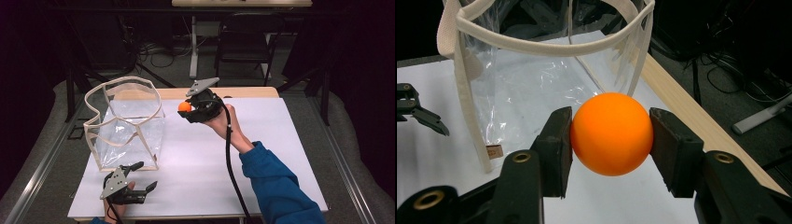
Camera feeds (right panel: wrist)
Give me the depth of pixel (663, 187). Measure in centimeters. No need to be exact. 32 cm
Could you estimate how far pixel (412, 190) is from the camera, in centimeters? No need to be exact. 26 cm
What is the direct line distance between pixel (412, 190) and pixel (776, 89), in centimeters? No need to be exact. 205 cm
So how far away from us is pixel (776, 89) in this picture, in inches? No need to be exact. 59 in
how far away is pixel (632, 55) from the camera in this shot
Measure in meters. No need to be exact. 0.29 m
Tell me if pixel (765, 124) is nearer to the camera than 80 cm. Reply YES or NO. NO
